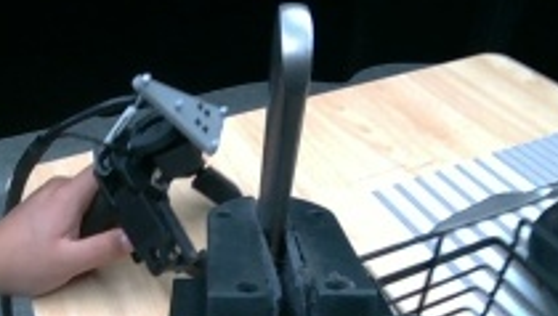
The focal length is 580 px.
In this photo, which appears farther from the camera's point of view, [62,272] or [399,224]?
[399,224]

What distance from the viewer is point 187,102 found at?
0.377 metres

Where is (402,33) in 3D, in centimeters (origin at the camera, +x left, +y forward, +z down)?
(-31.8, 158.5, -32.4)

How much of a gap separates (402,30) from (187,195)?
1.196 m

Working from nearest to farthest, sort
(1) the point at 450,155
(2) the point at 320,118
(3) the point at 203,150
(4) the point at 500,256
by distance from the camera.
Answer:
(3) the point at 203,150, (4) the point at 500,256, (1) the point at 450,155, (2) the point at 320,118

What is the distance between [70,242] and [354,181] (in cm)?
25.7

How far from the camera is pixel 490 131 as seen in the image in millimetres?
606

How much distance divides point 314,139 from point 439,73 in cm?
21.1

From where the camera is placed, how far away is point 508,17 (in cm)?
165.0

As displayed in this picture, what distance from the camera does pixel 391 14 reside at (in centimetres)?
152.6

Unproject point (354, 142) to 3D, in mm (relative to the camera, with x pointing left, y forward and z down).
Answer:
(-73, 583, -15)

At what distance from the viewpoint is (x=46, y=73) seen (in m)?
1.055

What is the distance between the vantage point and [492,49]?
168.5cm

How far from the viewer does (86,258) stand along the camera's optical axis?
39.1 cm

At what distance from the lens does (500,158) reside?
56.6 cm

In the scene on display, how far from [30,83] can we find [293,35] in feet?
3.540

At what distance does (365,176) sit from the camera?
1.764 feet

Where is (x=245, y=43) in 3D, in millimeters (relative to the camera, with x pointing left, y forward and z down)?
(75, 1275, -246)

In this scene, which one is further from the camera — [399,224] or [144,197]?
[399,224]

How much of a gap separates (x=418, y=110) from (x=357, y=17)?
836 mm

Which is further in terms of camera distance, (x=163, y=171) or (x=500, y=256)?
(x=500, y=256)

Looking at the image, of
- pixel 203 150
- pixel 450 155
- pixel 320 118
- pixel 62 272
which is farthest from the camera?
pixel 320 118

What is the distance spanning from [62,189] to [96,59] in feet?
2.468
